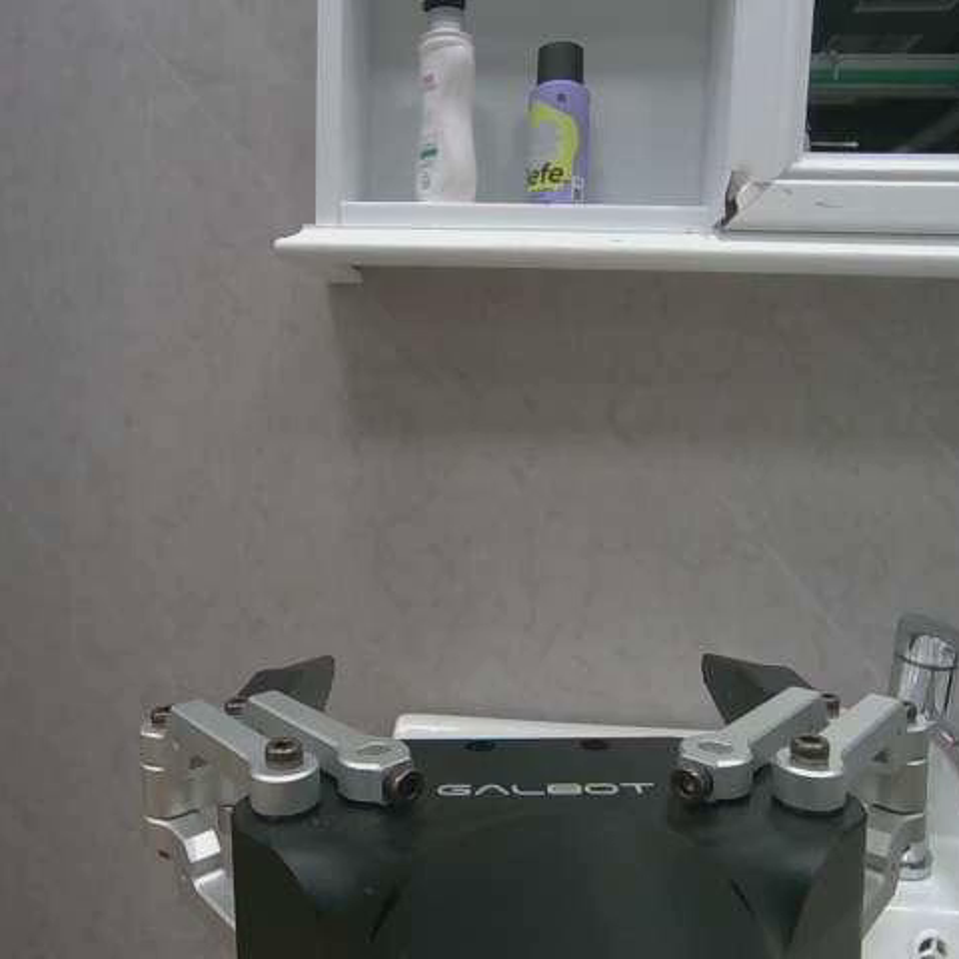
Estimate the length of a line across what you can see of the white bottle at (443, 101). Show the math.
Actual size ≈ 3.6 cm
Opposite edges: (420, 101), (472, 101)
Apparent size = 472 − 420 = 52 px
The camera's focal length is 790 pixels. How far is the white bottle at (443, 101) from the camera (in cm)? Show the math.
Distance from the camera = focal length × actual size / apparent size = 790 × 3.6 / 52 = 54.7 cm
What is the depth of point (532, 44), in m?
0.62
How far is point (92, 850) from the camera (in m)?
0.71
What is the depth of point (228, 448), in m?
0.66
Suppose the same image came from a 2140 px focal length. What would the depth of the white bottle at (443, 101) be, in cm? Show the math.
Distance from the camera = focal length × actual size / apparent size = 2140 × 3.6 / 52 = 148.2 cm
